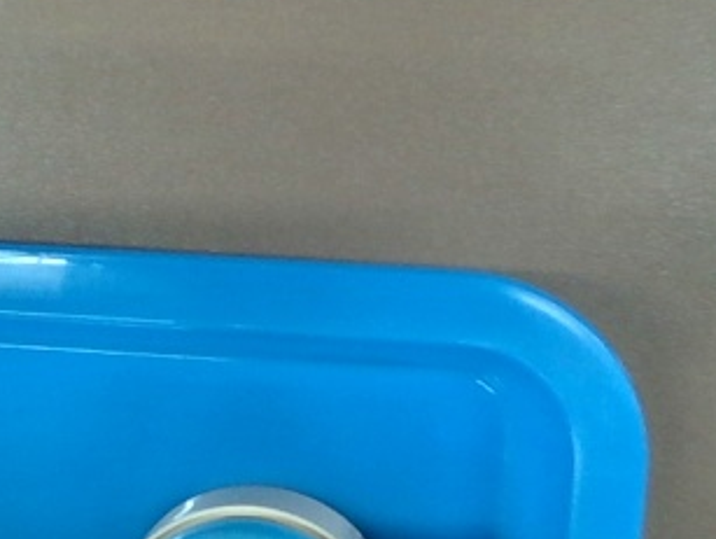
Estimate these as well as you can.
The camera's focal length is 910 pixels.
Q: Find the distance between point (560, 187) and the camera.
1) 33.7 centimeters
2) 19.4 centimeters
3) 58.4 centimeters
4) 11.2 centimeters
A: 2
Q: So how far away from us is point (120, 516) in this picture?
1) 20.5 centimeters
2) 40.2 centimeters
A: 1
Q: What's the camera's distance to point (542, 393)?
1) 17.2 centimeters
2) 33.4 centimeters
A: 1
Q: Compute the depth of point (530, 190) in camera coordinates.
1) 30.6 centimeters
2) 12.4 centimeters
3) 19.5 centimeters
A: 3
